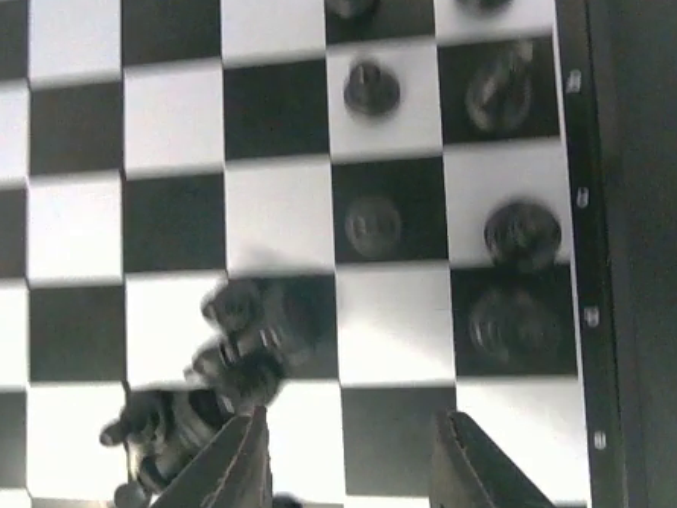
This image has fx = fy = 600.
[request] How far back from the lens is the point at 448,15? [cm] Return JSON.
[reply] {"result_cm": 17}
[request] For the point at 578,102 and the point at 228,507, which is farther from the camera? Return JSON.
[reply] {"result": "point at 578,102"}
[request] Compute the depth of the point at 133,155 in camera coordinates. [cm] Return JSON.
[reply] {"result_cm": 18}
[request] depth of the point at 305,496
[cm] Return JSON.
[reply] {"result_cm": 17}
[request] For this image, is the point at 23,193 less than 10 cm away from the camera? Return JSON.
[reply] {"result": false}
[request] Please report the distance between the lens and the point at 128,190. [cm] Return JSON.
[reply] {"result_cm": 18}
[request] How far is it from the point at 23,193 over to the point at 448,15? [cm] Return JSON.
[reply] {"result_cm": 14}
